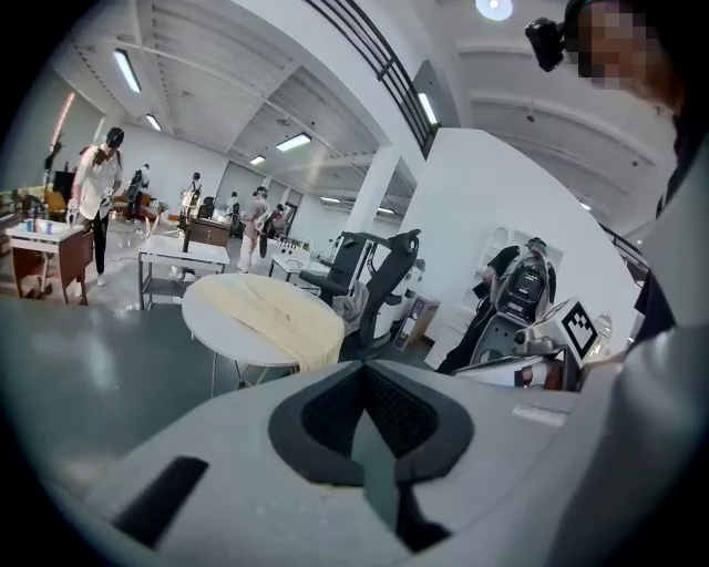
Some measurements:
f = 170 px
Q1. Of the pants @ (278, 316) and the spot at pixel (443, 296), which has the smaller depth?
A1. the pants @ (278, 316)

